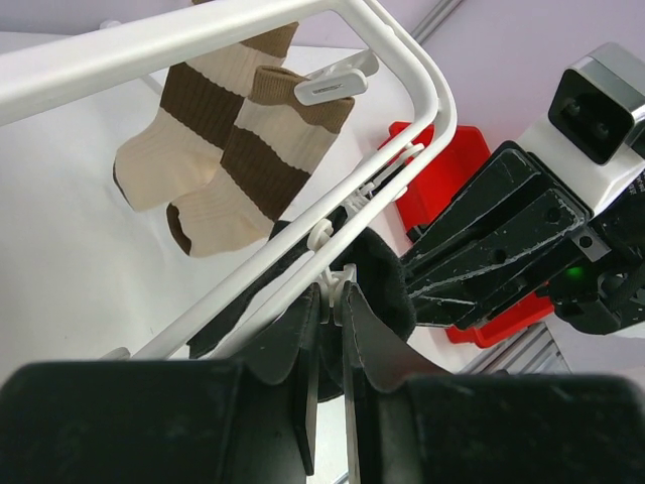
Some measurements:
Prompt: Am I, at my fingertips, closer than 3.2 in to the white clip at (341, 80)?
Response: no

